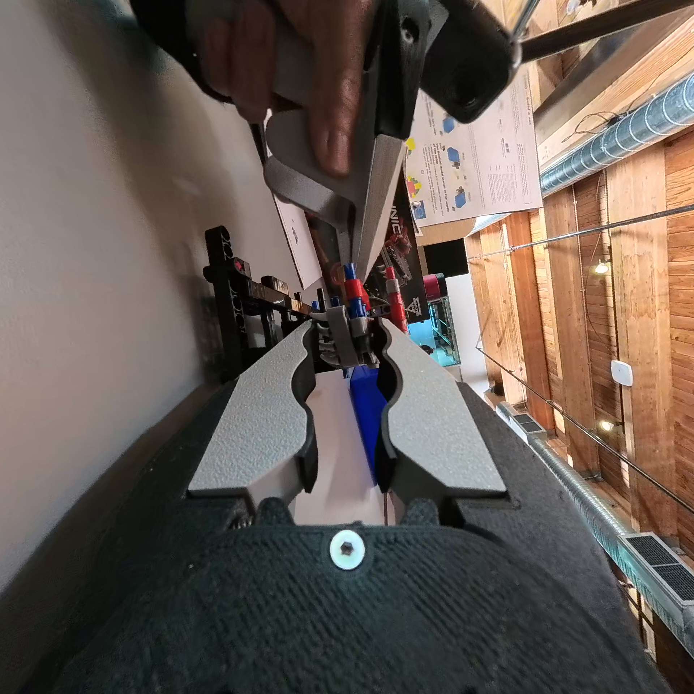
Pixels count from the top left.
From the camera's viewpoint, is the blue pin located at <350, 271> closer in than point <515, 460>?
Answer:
No
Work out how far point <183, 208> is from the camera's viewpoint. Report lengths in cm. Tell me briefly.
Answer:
Its depth is about 13.5 centimeters.
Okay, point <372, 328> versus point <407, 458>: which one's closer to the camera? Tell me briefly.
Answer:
Pretty sure it's point <407, 458>.
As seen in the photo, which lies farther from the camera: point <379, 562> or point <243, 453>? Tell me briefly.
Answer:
Point <243, 453> is more distant.
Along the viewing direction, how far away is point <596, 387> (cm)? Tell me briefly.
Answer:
Depth: 422.1 centimeters.
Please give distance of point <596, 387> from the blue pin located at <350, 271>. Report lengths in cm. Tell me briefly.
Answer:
Roughly 549.2 centimeters in a straight line.
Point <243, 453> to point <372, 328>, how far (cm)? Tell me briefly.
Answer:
Somewhere around 8.2 centimeters.
